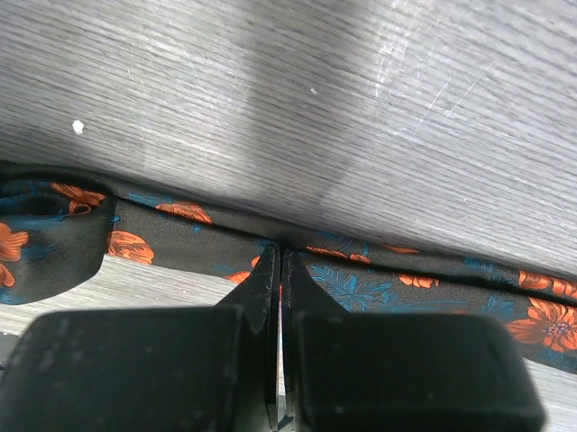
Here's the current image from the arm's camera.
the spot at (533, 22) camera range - 4in
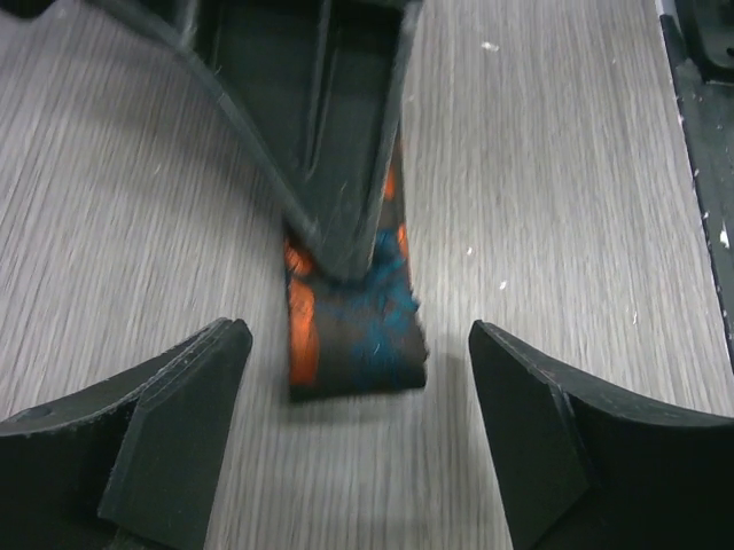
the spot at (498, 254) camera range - 7in
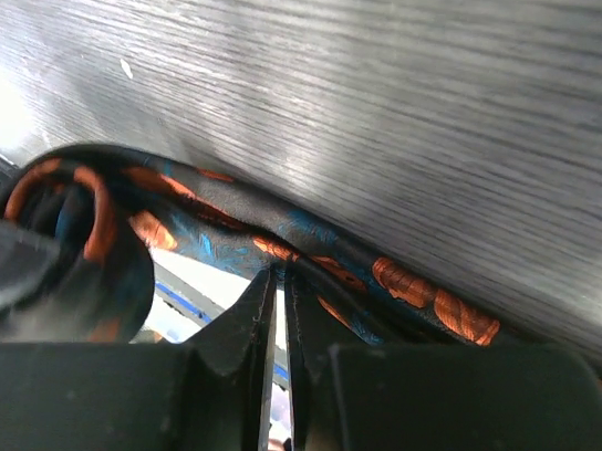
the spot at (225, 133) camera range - 4in
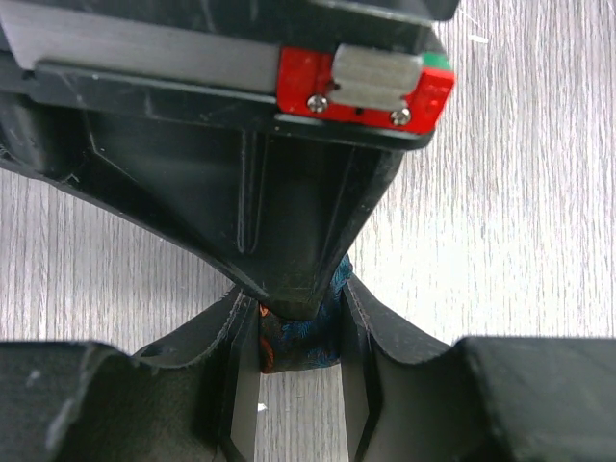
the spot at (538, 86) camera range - 6in
